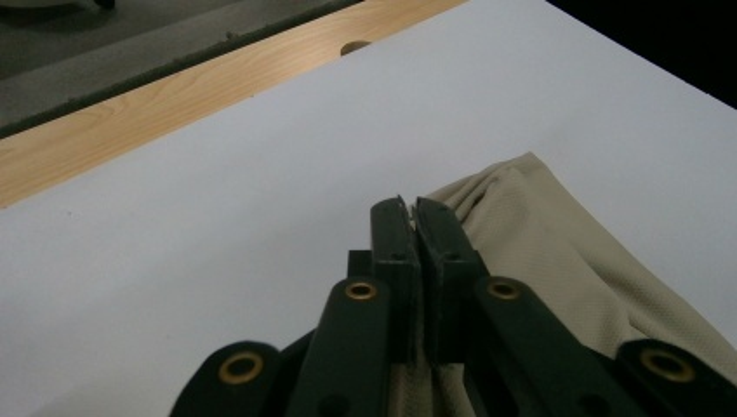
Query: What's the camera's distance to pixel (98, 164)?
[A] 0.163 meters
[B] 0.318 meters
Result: B
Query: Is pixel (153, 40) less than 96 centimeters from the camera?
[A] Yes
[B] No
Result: B
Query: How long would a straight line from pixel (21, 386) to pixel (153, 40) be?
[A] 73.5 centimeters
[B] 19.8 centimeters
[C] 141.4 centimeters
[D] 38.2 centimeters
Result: C
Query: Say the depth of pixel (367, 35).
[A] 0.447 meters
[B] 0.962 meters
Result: A
